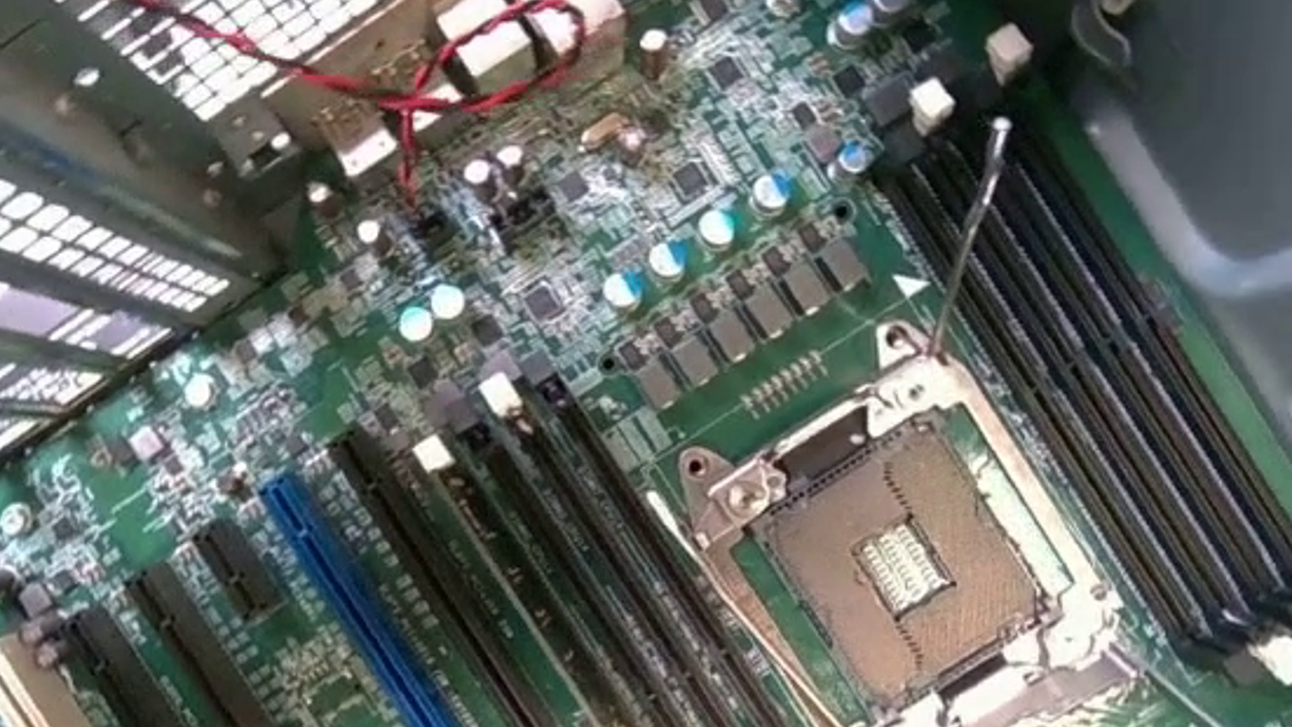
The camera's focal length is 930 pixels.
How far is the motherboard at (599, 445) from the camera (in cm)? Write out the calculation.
Real size ≈ 30.2 cm
Edge pixels: (57, 430), (1290, 465)
Size in pixels = sqrt((1290 - 57)^2 + (465 - 430)^2) = 1233 px
Depth = focal length * real size / size in pixels = 930 * 30.2 / 1233 = 22.8 cm
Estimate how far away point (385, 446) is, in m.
0.228
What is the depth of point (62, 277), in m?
0.167
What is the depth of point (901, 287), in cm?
22.0
